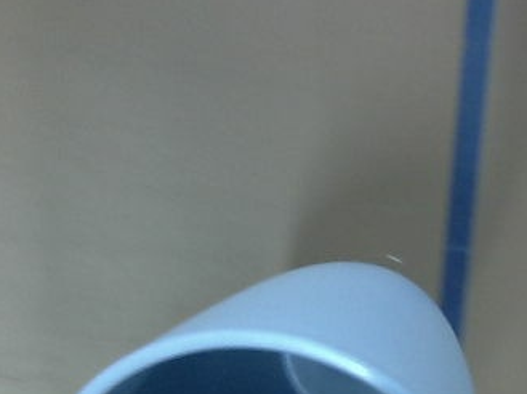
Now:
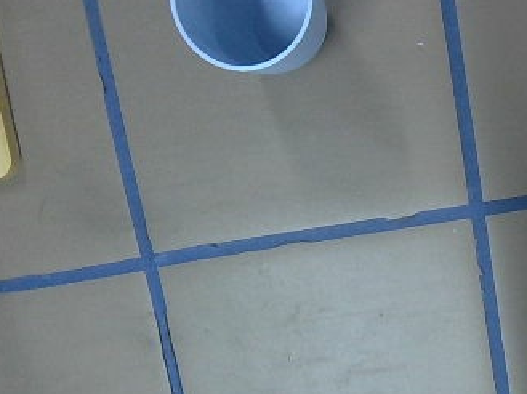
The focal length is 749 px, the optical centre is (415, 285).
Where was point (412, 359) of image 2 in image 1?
out of view
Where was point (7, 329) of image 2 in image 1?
out of view
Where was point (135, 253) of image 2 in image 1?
out of view
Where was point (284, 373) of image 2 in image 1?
out of view
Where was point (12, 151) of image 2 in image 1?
out of view
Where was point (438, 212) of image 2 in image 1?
out of view
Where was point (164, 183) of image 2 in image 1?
out of view
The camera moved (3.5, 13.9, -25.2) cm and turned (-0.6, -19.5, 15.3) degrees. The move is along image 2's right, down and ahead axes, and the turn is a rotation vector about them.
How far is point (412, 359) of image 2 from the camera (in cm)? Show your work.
Same point in image 1: out of view, so can't triangulate
Depth ≈ 54.2 cm
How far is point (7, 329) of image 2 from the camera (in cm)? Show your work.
Same point in image 1: out of view, so can't triangulate
Depth ≈ 55.9 cm
